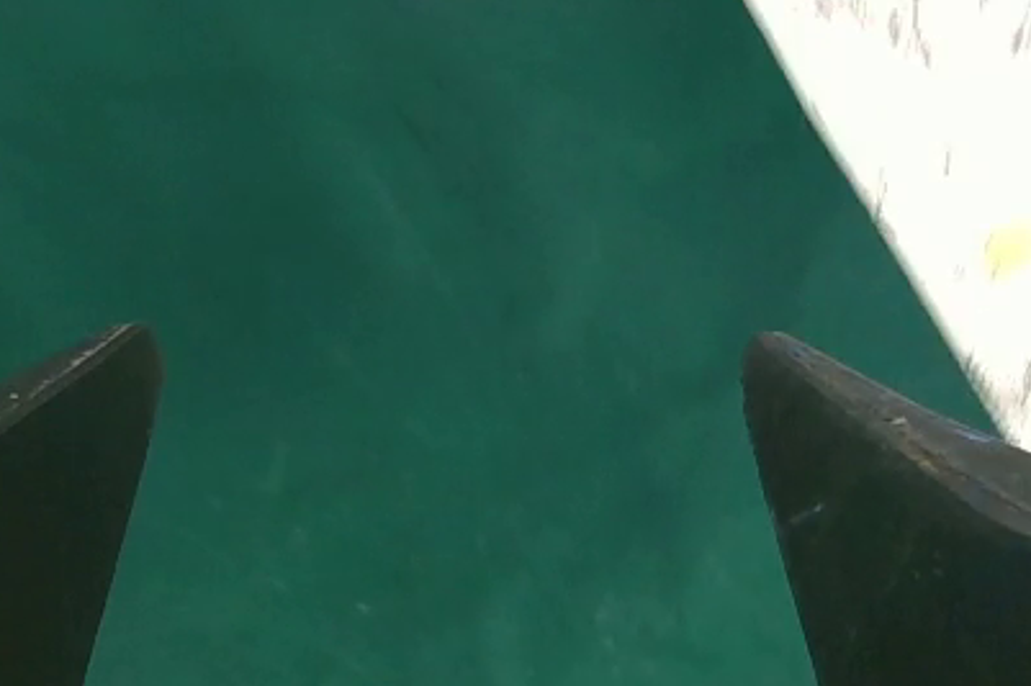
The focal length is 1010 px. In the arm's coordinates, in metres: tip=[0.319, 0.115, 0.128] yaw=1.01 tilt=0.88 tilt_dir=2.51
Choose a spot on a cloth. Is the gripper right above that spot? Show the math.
Cloth: pixel (296, 250)
Spot straight below the gripper: (413, 303)
Gap right in the image ≈ -0.030 m
Gap up in the image ≈ 0.013 m
Image right, in the arm's axes = (cos(yaw), sin(yaw)) = (cos(1.01), sin(1.01)) = (0.532, 0.847)
Image up, in the arm's axes = (-sin(yaw), cos(yaw)) = (-0.847, 0.532)
Move = gap right · image right + gap up · image up = -0.030 · (0.532, 0.847) + 0.013 · (-0.847, 0.532) = (-0.027, -0.018) m
Goal = tip + move = (0.319, 0.115) + (-0.027, -0.018) = (0.292, 0.097) m
Distance to move = √((-0.027)² + (-0.018)²) = 0.032 m
Lined up (within 0.02 m)? 0.032 ≥ 0.02, so no
